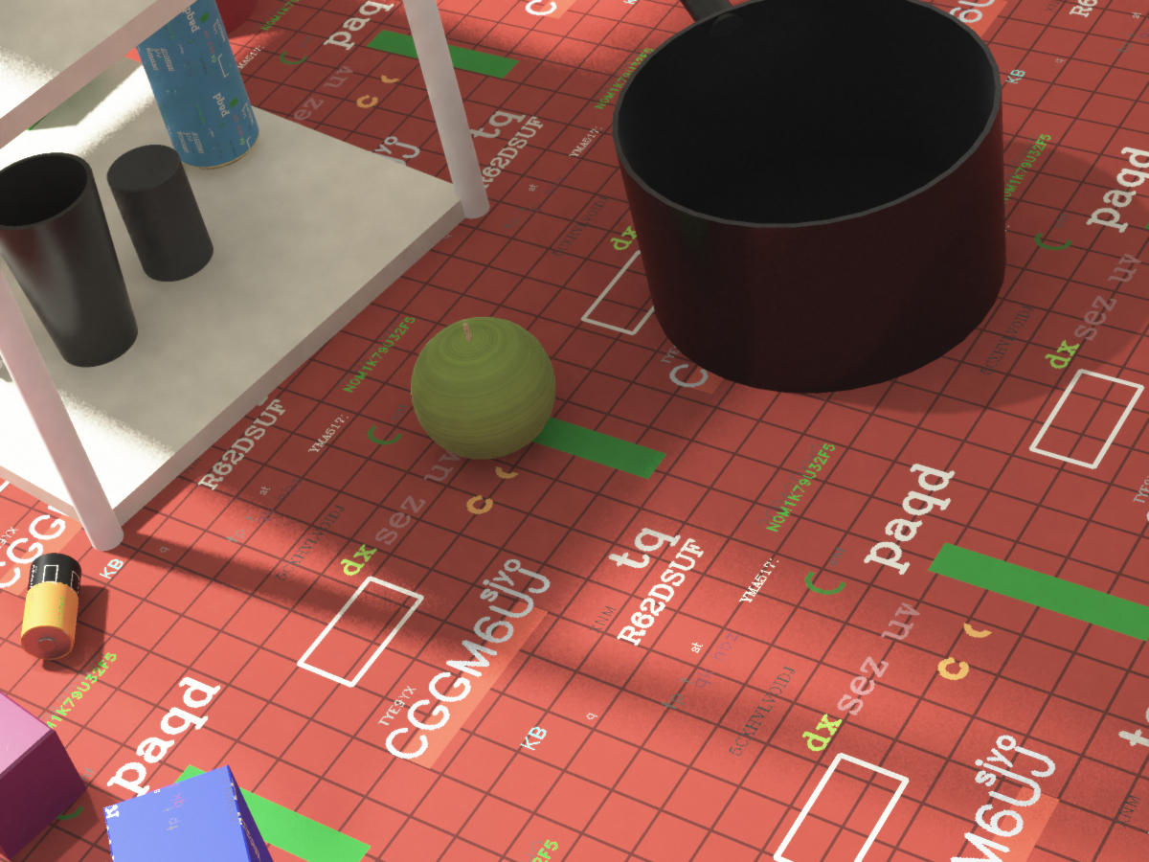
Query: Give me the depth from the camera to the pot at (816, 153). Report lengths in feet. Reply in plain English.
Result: Depth: 4.3 ft.
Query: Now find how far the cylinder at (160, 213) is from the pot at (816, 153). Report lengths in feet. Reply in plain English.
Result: The distance is about 1.2 ft.
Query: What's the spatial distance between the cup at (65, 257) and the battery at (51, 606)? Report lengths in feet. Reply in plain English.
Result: 0.7 ft
